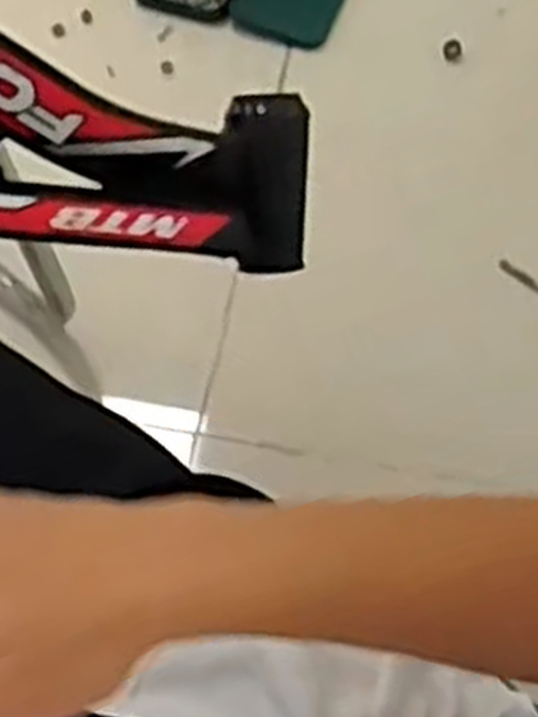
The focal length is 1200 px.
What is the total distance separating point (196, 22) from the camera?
1454 millimetres

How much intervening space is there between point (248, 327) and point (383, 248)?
6.24 inches

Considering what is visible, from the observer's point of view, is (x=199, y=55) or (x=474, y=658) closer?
(x=474, y=658)

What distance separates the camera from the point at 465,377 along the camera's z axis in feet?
3.982

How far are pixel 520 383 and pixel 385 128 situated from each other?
0.333 meters

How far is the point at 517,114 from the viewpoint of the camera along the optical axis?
4.525 feet

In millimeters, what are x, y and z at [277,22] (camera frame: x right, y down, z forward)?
(7, -380, 1436)

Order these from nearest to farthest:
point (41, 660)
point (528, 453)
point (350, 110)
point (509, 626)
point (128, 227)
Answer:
point (41, 660), point (509, 626), point (128, 227), point (528, 453), point (350, 110)

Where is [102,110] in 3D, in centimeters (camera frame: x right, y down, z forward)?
(-11.1, -16.3, 81.6)

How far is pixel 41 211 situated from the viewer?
82.4 cm

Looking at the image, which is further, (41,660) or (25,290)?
(25,290)

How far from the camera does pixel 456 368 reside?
3.977 feet

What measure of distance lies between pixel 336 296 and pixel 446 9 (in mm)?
420

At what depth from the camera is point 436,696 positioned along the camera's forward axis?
507 millimetres

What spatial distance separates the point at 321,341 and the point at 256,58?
378mm

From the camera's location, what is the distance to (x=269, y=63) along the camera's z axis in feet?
4.666

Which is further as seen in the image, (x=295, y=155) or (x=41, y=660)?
(x=295, y=155)

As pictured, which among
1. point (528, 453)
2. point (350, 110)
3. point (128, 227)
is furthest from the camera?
point (350, 110)

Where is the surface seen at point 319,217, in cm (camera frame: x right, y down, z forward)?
(4.9, -13.8, 123.1)

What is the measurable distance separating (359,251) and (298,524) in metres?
0.829

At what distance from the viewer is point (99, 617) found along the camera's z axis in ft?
1.164

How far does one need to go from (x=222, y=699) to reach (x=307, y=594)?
12.9 centimetres

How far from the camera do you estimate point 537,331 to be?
1263 millimetres
